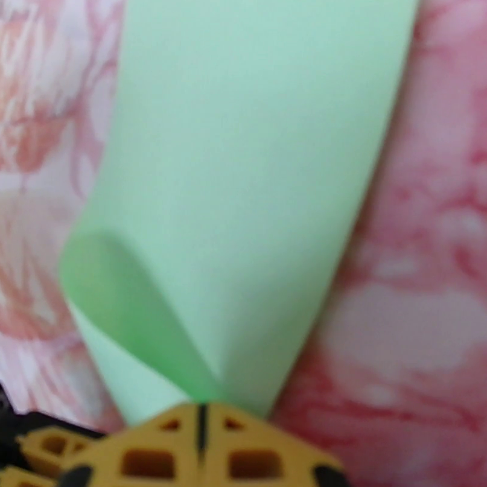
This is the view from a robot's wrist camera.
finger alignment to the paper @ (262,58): right by 1cm; up by 8cm
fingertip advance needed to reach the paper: 3cm
